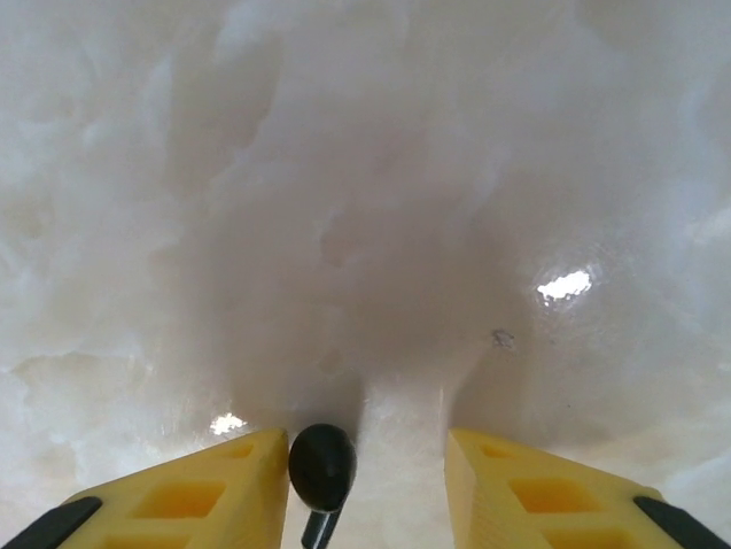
Question: Tell me the distance from the viewpoint to point 360,318.
Answer: about 8.6 cm

Question: Let me check the distance from the black earbud @ 323,462 to point 390,139.
Answer: about 6.1 cm

Question: Find the depth of point 80,231.
Answer: about 8.2 cm

Question: 20 cm — is point 75,472 closer than that to the camera?
Answer: yes

Question: What is the depth value of the black earbud @ 323,462?
Answer: about 8.7 cm

Question: From point 155,309, how far is point 75,472?
Answer: about 5.0 cm

Question: How far apart, point to point, are point 129,349 and point 360,318?
Answer: about 4.8 cm

Question: What's the distance to point 390,139 from the camera position?
Answer: about 7.4 cm

